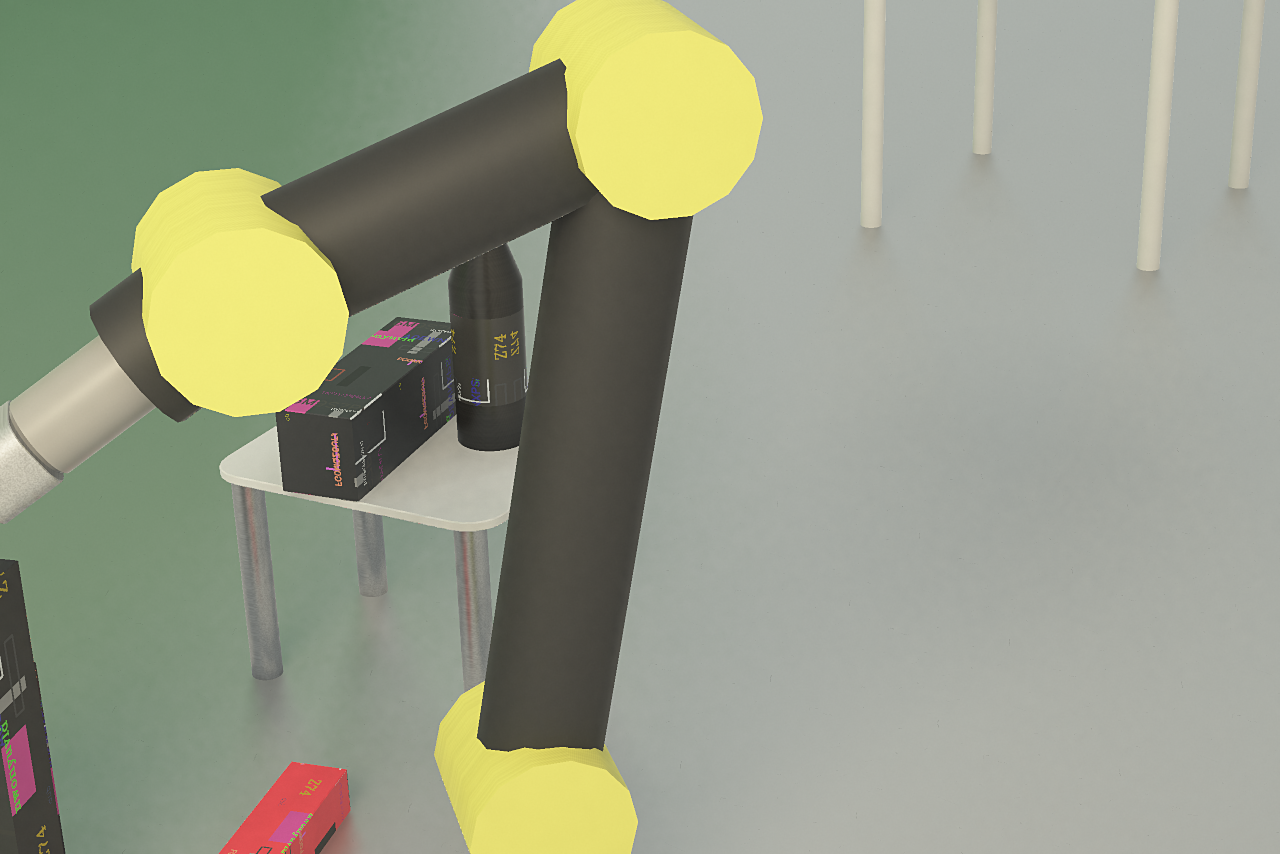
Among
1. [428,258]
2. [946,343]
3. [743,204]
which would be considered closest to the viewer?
[428,258]

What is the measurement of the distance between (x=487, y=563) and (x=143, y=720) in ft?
1.07

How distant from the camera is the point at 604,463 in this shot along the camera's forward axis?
50.67 inches

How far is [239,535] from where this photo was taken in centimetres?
177.7

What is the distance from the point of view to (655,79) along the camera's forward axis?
118.6 centimetres

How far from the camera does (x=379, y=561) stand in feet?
6.39

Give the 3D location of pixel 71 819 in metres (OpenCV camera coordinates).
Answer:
(-0.429, 0.296, 1.642)

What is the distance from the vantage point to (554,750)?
1351 mm

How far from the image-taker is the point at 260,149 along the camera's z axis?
329.9cm

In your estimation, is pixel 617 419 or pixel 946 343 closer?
pixel 617 419

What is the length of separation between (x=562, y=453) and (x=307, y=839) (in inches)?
17.45

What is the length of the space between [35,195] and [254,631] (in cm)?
149.7

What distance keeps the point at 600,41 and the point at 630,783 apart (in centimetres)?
67.5

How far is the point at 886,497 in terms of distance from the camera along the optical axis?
6.966 feet

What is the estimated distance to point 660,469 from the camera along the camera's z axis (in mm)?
2196

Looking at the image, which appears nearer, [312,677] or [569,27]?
[569,27]

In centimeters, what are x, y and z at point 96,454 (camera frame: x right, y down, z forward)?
(-56.6, 2.9, 226.6)

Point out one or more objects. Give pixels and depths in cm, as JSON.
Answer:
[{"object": "bottle", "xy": [488, 350], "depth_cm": 174.1}]
